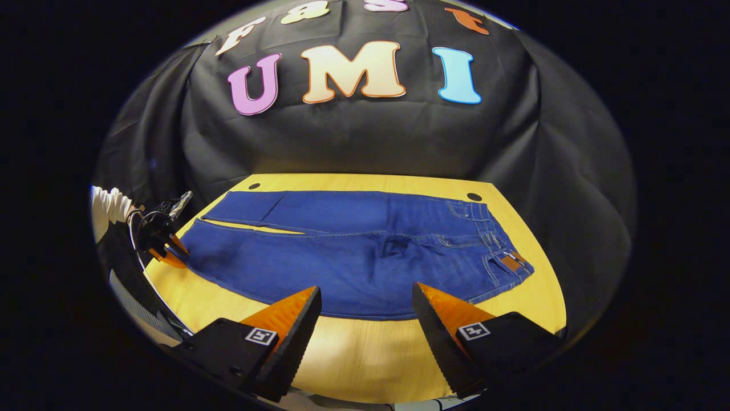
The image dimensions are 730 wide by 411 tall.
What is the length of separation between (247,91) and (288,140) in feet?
0.986

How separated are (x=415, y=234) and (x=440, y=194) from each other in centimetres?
24.2

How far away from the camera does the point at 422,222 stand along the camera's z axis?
41.3 centimetres

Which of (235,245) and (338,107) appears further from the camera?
(338,107)

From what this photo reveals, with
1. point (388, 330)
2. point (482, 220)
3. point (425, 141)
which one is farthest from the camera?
point (425, 141)

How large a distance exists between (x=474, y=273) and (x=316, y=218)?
0.373 meters

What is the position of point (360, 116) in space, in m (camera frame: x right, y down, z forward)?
(-0.019, -0.351, 0.532)

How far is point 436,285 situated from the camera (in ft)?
0.886

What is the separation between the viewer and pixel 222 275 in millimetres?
260

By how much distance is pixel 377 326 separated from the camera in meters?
0.218

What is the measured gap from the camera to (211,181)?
0.624 meters

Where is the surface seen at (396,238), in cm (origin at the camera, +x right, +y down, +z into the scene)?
(5.9, 6.4, 34.6)

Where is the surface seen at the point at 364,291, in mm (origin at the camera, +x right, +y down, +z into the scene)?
(-2, 150, 268)

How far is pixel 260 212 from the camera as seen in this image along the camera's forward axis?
456 millimetres

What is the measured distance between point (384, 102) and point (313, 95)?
23.8 centimetres

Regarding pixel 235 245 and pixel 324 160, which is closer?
pixel 235 245

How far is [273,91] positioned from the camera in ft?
1.465

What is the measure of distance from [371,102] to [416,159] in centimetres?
27.9

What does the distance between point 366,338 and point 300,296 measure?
6.46 inches

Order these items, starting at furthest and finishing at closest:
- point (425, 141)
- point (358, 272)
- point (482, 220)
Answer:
point (425, 141)
point (482, 220)
point (358, 272)

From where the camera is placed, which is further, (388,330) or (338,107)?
(338,107)

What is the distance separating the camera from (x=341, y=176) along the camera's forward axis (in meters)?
0.671

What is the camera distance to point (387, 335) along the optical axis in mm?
203
